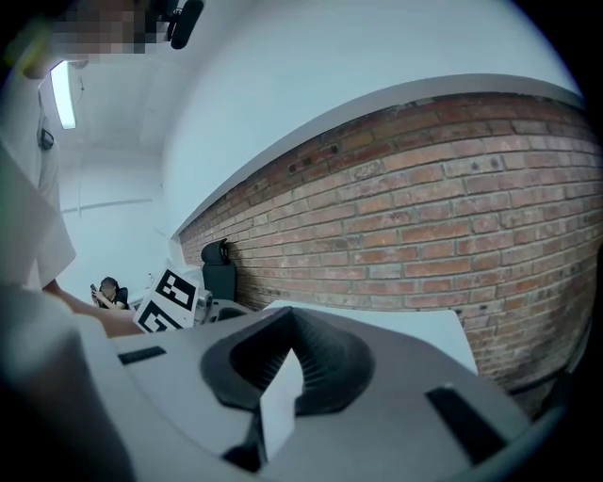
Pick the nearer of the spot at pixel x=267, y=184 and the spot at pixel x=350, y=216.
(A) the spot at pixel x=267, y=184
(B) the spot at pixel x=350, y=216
B
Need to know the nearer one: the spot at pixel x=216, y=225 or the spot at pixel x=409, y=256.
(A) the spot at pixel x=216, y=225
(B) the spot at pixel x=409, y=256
B
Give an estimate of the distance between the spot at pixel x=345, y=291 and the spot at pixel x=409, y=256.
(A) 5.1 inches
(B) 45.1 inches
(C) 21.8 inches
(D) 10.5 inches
D
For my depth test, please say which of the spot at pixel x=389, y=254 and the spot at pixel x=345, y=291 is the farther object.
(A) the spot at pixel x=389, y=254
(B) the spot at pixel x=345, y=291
B
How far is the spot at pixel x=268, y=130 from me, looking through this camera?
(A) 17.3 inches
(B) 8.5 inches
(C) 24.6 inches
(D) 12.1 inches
A
